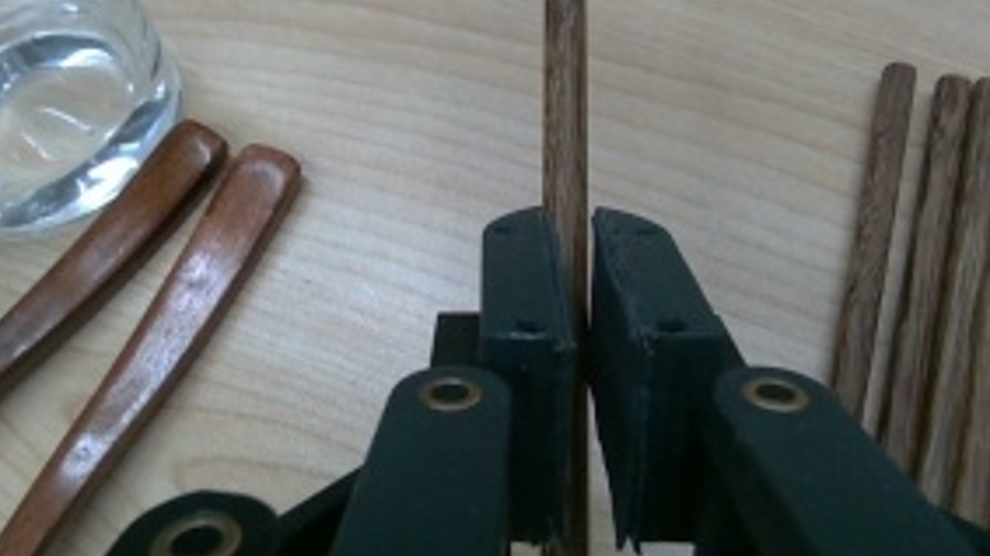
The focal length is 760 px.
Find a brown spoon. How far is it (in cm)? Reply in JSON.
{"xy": [264, 180], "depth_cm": 16.9}
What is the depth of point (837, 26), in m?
0.186
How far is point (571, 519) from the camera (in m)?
0.084
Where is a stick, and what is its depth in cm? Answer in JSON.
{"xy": [897, 85], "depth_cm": 16.8}
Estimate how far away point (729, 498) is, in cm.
7.0
